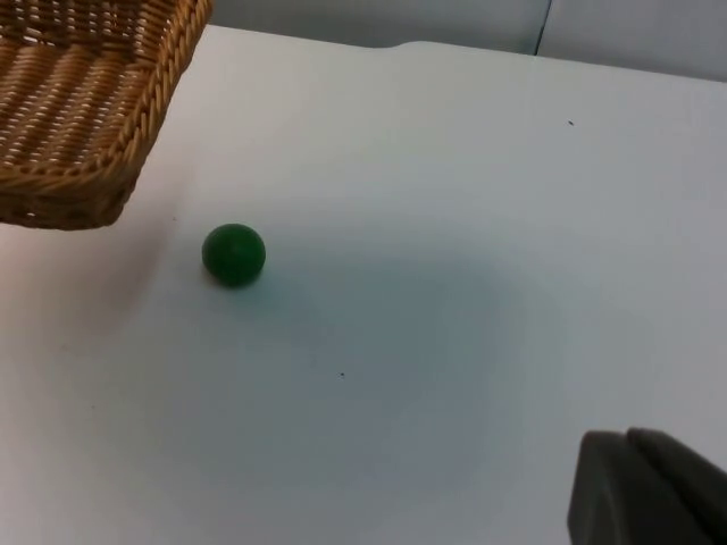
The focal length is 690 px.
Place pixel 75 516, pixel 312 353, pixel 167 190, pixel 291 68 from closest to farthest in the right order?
1. pixel 75 516
2. pixel 312 353
3. pixel 167 190
4. pixel 291 68

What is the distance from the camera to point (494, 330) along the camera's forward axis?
1.615 feet

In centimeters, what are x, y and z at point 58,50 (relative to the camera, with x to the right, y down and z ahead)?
(-22.1, -17.6, 50.9)

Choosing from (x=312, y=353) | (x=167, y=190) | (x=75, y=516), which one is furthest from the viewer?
(x=167, y=190)

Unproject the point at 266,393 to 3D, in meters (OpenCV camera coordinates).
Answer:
(-0.062, 0.065, 0.446)

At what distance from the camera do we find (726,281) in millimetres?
539

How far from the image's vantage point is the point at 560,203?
1.929 feet

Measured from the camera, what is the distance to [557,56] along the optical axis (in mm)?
777

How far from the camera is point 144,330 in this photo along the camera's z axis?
1.551 ft

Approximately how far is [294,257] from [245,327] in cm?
7.6

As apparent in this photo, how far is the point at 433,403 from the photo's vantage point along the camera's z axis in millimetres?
450

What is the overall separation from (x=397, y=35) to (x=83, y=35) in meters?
0.38

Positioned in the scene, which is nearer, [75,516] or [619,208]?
[75,516]

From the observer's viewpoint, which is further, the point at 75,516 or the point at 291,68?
the point at 291,68

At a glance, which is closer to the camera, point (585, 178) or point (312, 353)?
point (312, 353)

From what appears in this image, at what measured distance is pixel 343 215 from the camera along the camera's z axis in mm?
562

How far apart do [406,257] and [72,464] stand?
0.892ft

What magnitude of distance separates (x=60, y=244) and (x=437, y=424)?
30.7 centimetres

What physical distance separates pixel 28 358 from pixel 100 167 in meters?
0.17

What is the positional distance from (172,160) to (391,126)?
0.20 m

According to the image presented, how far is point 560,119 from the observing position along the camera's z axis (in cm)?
67.0

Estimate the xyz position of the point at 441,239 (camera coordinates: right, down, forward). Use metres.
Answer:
(0.063, -0.043, 0.551)

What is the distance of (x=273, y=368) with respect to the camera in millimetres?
459
